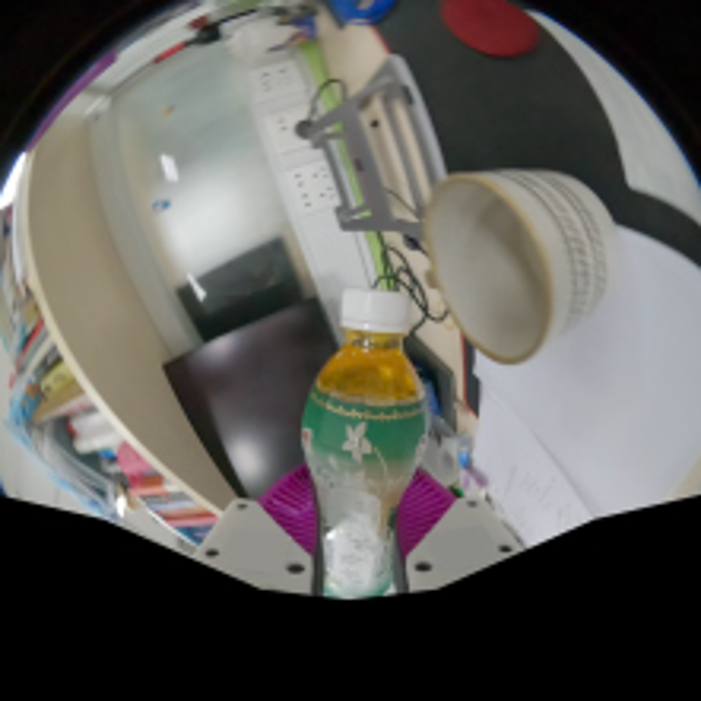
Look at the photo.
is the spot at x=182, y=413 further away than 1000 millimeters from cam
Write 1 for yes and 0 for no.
0

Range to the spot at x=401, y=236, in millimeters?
It's roughly 392 millimeters from the lens.

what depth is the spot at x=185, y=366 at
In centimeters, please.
It's roughly 43.3 centimeters from the lens.

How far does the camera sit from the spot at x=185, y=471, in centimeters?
Somewhere near 37.3 centimeters.

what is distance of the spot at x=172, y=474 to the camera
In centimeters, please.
About 33.6 centimeters.

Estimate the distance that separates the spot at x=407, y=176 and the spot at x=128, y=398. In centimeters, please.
About 47.5 centimeters apart.

